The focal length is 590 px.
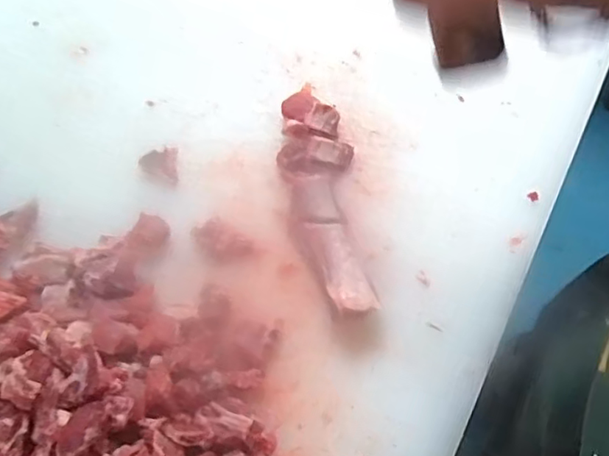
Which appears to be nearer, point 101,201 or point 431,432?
point 431,432

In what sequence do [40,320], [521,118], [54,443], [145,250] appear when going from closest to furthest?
1. [54,443]
2. [40,320]
3. [145,250]
4. [521,118]

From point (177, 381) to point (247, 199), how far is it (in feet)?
0.582

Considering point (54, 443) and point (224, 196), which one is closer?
point (54, 443)

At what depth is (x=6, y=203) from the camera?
555 mm

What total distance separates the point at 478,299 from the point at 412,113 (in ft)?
0.655

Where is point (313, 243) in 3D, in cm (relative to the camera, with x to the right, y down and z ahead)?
(0.8, 1.3, 51.9)

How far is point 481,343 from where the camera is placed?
503 millimetres

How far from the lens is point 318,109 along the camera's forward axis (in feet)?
1.845

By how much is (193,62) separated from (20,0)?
0.687 feet

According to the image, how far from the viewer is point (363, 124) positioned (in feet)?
1.922

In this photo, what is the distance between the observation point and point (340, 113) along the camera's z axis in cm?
59.1

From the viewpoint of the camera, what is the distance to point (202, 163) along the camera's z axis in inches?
22.48

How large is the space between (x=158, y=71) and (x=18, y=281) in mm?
252

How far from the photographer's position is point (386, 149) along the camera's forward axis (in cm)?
57.8

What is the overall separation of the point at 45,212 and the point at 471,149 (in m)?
0.416

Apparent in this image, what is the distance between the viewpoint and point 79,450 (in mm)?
412

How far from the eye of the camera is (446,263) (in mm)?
534

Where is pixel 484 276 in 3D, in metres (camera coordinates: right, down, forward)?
(0.161, 0.044, 0.527)

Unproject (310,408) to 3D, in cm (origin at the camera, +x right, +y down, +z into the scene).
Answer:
(0.5, 15.1, 49.0)

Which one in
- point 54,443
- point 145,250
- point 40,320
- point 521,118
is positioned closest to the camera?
point 54,443

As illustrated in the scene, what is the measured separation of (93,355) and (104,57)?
0.323 metres

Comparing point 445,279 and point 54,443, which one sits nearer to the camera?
point 54,443
